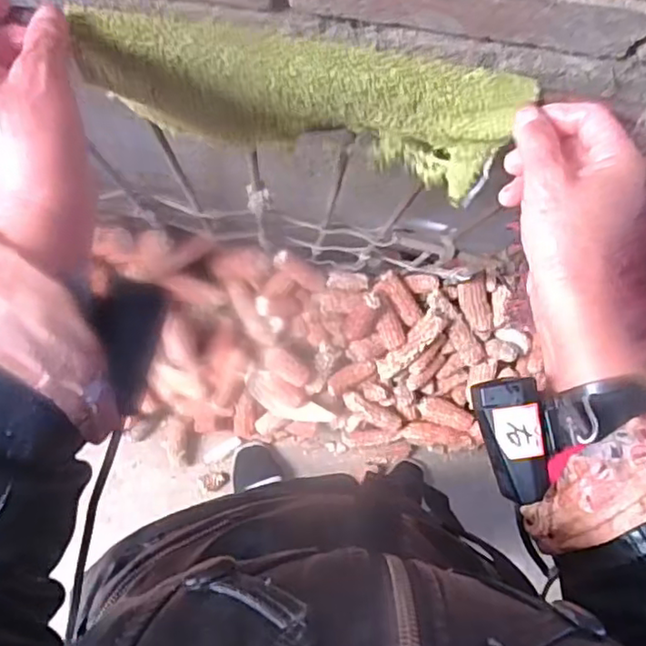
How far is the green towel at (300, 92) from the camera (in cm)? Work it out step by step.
Endpoints: (74, 57), (511, 137)
Actual span ~ 27.8 cm
Span in the image = sqrt((511 - 74)**2 + (137 - 57)**2) = 444 px
Focal length ~ 630 px
Distance = focal length * actual span / span in the image = 630 * 27.8 / 444 = 39.4 cm
